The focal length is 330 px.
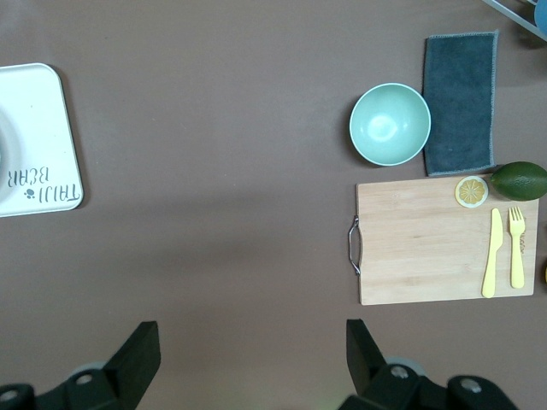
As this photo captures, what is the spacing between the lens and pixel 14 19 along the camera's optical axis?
577 millimetres

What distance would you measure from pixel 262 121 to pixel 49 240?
476mm

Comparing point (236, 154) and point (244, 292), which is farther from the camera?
point (244, 292)

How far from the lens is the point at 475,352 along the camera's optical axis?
65.8 cm

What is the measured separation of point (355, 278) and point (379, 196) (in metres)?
0.165

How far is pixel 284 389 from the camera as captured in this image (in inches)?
27.00

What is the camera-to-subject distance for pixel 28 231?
641 mm

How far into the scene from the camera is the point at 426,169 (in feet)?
1.975

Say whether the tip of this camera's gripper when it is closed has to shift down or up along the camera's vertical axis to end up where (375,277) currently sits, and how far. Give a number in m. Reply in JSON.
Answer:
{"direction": "down", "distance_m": 0.076}

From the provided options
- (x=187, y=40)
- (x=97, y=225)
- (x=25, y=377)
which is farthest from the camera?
(x=25, y=377)

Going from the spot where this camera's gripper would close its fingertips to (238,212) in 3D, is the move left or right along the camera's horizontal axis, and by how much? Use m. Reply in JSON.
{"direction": "left", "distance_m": 0.058}

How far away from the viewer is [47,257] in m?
0.649

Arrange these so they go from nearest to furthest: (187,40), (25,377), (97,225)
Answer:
(187,40) → (97,225) → (25,377)

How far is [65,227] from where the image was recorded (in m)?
0.638

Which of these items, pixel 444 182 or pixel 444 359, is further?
pixel 444 359

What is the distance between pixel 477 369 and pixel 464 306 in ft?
0.471

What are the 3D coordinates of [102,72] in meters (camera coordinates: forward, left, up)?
(0.588, 0.311, 0.240)

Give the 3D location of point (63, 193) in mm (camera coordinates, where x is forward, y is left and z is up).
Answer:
(624, 403, 24)

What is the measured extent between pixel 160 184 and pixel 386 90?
0.435 metres

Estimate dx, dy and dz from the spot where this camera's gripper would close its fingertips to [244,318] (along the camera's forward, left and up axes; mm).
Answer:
(497, 52, -165)

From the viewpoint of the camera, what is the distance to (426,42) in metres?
0.566

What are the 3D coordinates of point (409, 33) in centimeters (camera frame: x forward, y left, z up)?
(56.4, -23.1, 29.7)

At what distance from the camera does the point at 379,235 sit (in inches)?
24.19

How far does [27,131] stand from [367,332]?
0.712m

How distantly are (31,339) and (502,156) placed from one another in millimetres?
994

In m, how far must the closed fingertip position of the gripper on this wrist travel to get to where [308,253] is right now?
0.477

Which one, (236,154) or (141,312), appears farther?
(141,312)
